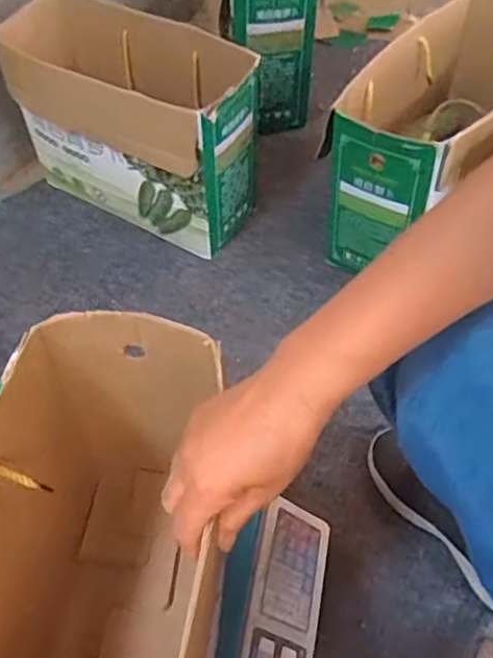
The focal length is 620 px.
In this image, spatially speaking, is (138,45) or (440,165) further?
(138,45)

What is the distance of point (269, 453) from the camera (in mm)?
351

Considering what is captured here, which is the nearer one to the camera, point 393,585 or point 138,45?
point 393,585

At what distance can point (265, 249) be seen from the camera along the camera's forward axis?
1006mm

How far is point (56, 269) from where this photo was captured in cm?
96.3

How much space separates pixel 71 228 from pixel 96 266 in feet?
0.335

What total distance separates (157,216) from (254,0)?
36.2 cm

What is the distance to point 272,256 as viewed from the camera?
998mm

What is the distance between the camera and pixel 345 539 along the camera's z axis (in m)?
0.703

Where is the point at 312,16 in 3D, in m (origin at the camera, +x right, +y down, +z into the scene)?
(0.104, -0.500, 1.034)

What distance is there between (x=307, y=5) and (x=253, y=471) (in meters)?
0.899

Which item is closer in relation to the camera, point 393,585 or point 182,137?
point 393,585

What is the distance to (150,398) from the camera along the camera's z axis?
554 mm

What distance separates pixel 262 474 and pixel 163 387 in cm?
20.7

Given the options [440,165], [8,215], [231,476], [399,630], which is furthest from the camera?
[8,215]

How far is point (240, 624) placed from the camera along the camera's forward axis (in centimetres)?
58.2

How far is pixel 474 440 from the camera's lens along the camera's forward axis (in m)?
0.383

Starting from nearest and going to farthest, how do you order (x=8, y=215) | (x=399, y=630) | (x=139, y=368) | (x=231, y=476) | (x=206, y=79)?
(x=231, y=476) < (x=139, y=368) < (x=399, y=630) < (x=206, y=79) < (x=8, y=215)

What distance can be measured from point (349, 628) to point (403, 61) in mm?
744

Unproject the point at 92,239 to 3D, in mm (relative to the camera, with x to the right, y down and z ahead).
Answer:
(-250, -144, 1008)

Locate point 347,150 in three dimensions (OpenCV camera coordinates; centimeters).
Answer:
(12.7, -22.5, 80.9)

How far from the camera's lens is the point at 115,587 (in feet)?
1.926

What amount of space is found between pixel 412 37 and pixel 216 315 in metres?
0.474
